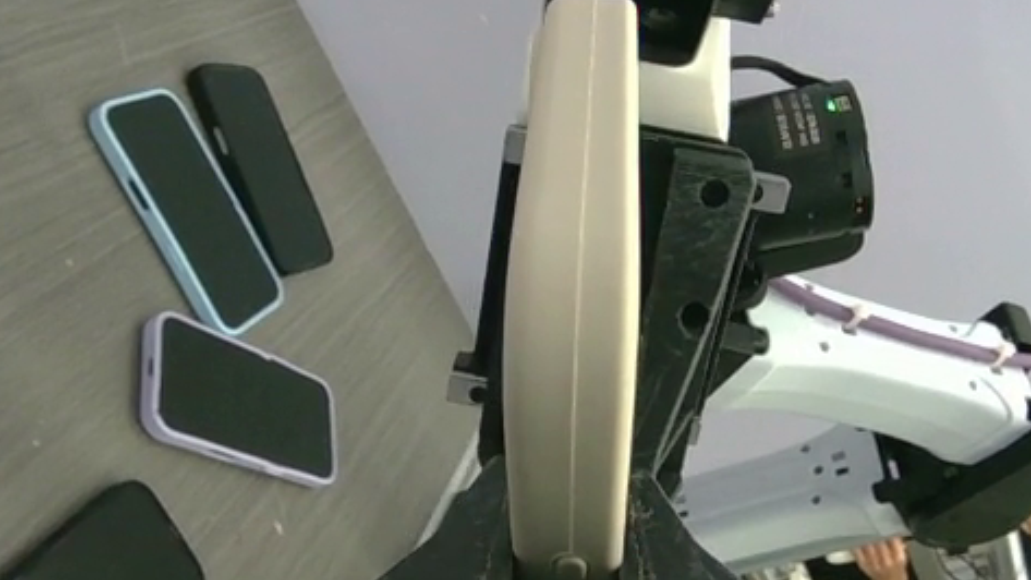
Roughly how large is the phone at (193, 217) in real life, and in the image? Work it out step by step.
Physical span ≈ 15.2 cm
Edge pixels: (124, 97), (254, 322)
Span in pixels = √((254 − 124)² + (322 − 97)²) = 260 px
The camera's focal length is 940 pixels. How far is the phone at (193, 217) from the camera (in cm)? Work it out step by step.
Distance = focal length × physical span / span in pixels = 940 × 15.2 / 260 = 55.0 cm
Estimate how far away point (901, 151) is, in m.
0.784
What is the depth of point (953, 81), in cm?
75.5
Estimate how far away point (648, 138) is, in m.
0.254
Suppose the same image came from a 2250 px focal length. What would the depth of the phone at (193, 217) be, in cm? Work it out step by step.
Distance = focal length × physical span / span in pixels = 2250 × 15.2 / 260 = 131.5 cm
